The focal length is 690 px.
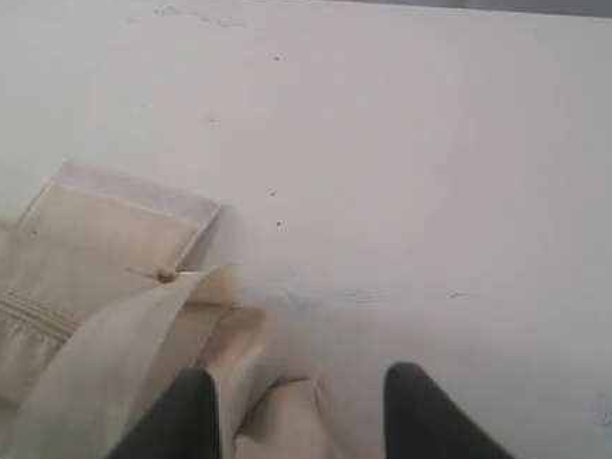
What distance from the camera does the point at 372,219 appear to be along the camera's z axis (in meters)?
0.41

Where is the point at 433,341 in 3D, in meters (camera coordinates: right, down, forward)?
(0.066, 0.058, 0.364)

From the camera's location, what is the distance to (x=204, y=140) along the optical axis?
1.482 ft

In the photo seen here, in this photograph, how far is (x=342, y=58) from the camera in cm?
49.6

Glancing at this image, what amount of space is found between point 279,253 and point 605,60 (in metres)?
0.27

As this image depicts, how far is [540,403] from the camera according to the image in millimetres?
343

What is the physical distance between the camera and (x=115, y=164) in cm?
44.0

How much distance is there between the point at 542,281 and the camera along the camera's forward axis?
384 millimetres

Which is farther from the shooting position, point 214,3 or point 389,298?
point 214,3

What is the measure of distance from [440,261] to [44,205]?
23.9 cm

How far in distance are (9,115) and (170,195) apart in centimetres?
13.7

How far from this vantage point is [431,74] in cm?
48.3

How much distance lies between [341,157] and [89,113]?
173 mm

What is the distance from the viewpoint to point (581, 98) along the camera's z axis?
0.47 m

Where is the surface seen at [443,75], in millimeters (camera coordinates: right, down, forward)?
(94, -106, 482)

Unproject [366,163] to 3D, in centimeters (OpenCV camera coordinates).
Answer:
(3.8, -4.2, 43.7)

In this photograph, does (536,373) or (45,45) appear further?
(45,45)

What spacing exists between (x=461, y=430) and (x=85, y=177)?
1.253 feet

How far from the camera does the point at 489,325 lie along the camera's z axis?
369mm

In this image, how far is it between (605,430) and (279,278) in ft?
0.58
